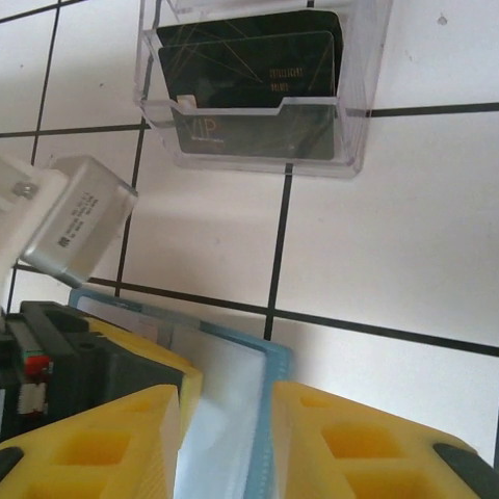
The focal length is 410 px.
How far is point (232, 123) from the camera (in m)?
0.190
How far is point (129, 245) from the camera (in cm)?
25.2
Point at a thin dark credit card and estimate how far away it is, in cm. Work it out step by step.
Pixel: (246, 72)
Edge pixels: (245, 39), (251, 107)
Size in the image = sqrt((251 - 245)^2 + (107 - 39)^2) = 68 px
Physical size ≈ 2.8 cm
Distance = focal length * physical size / size in the image = 410 * 2.8 / 68 = 16.9 cm
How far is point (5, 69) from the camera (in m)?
0.332
